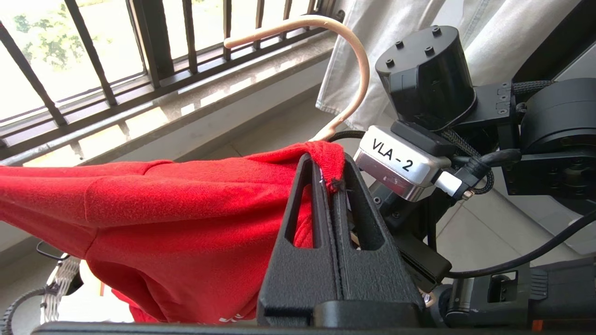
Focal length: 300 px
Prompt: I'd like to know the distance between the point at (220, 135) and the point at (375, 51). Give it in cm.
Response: About 70.1 cm

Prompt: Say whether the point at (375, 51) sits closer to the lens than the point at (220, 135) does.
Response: Yes

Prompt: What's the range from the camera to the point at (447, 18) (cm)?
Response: About 64.3 cm

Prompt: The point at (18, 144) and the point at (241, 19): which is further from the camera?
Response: The point at (241, 19)

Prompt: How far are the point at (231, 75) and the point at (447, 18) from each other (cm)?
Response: About 72.1 cm

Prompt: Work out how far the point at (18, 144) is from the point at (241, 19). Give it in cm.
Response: About 73.4 cm

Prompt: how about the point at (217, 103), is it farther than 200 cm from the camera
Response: No

